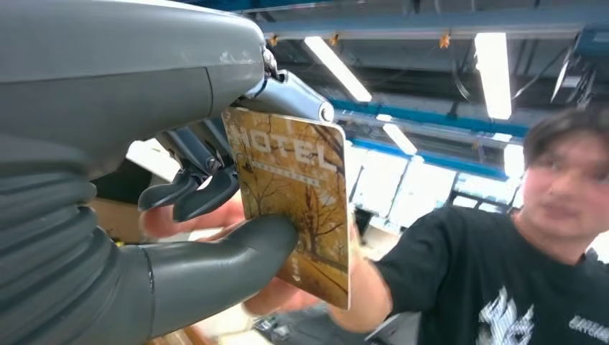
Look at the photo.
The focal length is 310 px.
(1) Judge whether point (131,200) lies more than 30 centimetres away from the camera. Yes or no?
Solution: Yes.
